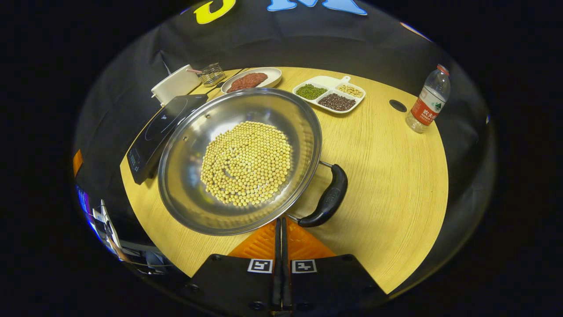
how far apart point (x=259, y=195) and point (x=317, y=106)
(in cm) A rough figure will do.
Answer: about 24 cm
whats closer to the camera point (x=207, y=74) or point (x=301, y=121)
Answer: point (x=301, y=121)
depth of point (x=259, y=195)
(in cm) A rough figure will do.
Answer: about 19 cm
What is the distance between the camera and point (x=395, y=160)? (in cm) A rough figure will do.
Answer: about 19 cm
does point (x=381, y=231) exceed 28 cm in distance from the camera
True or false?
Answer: false
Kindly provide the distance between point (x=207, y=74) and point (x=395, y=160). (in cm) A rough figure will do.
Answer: about 69 cm
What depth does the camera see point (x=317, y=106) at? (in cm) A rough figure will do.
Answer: about 28 cm
